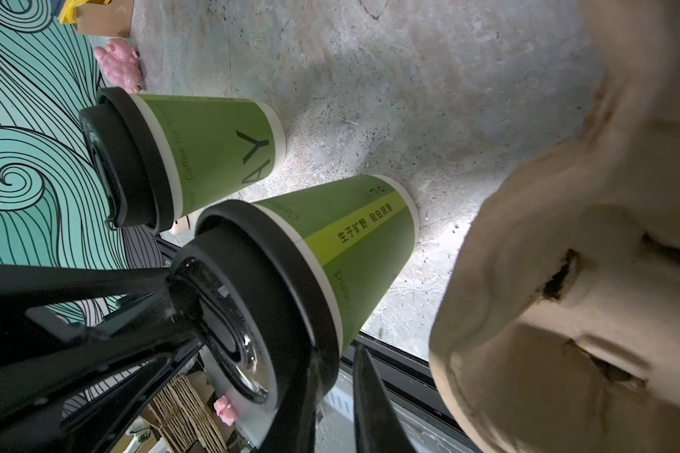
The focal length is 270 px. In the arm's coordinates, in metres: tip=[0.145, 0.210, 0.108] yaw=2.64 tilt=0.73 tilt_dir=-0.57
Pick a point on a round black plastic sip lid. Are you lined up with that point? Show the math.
Round black plastic sip lid: at (120, 142)
Spot straight below the gripper: (330, 364)
Error right in the image ≈ -0.142 m
Error up in the image ≈ 0.057 m
Image right, in the arm's axes = (cos(yaw), sin(yaw)) = (cos(2.64), sin(2.64)) = (-0.877, 0.481)
Image up, in the arm's axes = (-sin(yaw), cos(yaw)) = (-0.481, -0.877)
Move = error right * image right + error up * image up = -0.142 * (-0.877, 0.481) + 0.057 * (-0.481, -0.877) = (0.097, -0.118) m
Target = tip + move = (0.145, 0.210) + (0.097, -0.118) = (0.242, 0.092) m
Length of the move = sqrt(0.097^2 + (-0.118)^2) = 0.153 m
Lined up (within 0.02 m)? 0.153 >= 0.02, so no
